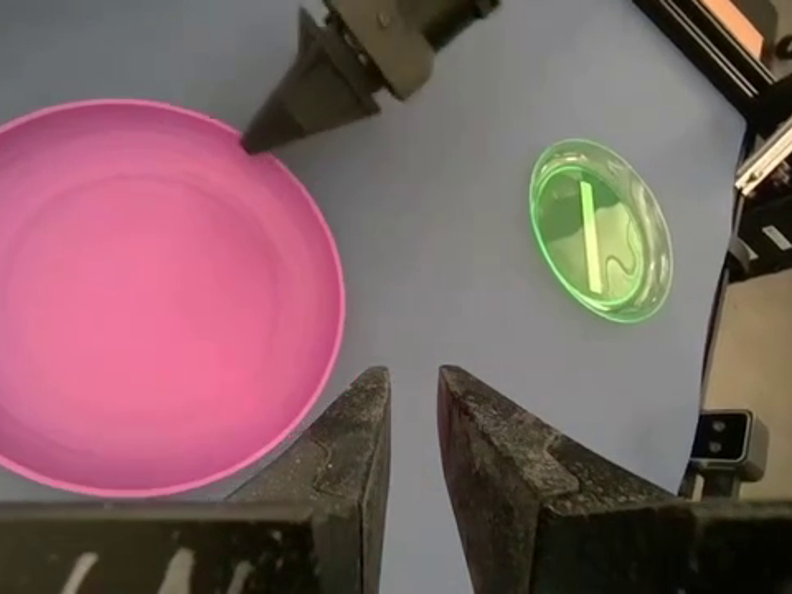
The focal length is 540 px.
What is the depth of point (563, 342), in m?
0.377
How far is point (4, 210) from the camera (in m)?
0.241
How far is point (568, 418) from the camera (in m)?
0.360
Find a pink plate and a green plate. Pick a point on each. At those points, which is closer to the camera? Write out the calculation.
Pink plate: pixel (121, 297), depth ≈ 25.5 cm
Green plate: pixel (596, 216), depth ≈ 43.2 cm
Comparison: 25.5 < 43.2
Answer: pink plate
